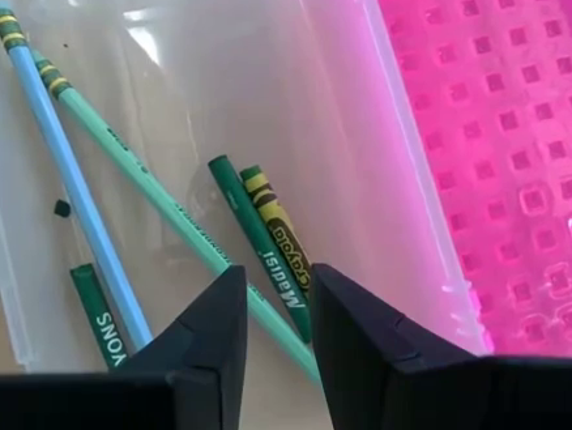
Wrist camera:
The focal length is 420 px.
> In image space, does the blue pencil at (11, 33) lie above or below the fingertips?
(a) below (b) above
(b) above
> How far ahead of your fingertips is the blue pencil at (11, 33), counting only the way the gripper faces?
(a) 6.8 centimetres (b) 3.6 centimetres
(a) 6.8 centimetres
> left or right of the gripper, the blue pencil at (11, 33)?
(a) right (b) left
(b) left
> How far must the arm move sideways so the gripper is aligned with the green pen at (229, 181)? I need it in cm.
1.3 centimetres to the left
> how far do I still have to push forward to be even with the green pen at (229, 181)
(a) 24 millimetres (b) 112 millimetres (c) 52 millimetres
(c) 52 millimetres
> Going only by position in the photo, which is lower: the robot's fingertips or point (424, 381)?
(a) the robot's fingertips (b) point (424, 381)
(b) point (424, 381)
